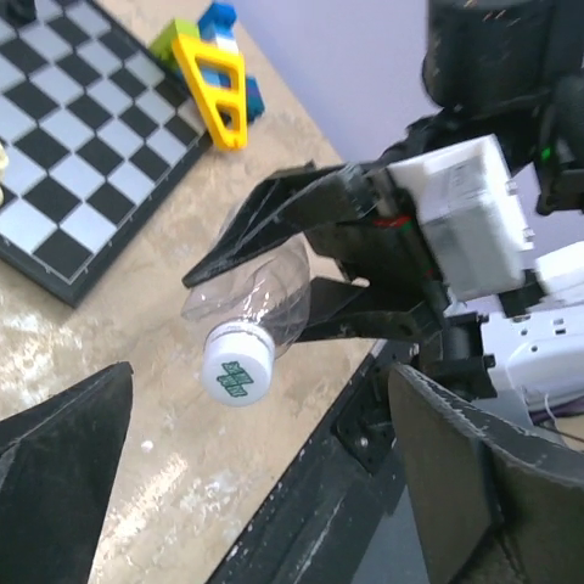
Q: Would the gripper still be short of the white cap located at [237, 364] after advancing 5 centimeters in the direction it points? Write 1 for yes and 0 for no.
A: 0
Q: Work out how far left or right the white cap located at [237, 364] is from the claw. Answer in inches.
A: Estimate: 0.4 inches to the left.
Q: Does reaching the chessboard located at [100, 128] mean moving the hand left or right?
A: The answer is left.
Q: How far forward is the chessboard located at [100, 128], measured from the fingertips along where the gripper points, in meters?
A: Around 0.337 meters forward.
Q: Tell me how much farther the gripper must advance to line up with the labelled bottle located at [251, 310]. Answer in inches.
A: 2.4 inches.
